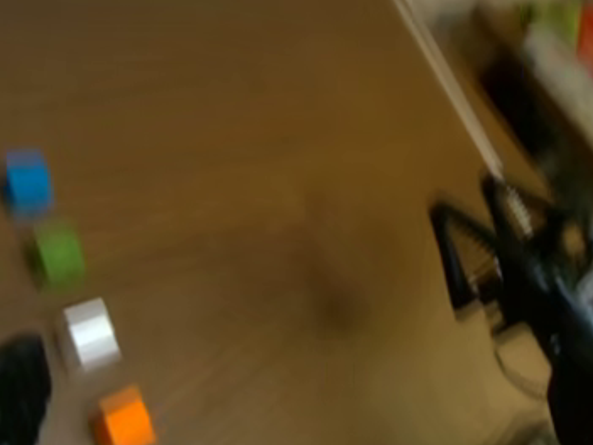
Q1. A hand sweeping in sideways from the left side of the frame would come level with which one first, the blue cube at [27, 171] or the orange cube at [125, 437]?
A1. The blue cube.

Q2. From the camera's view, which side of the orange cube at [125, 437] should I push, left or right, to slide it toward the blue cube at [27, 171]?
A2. Right.

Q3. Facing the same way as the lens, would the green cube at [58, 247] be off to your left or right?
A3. Left.

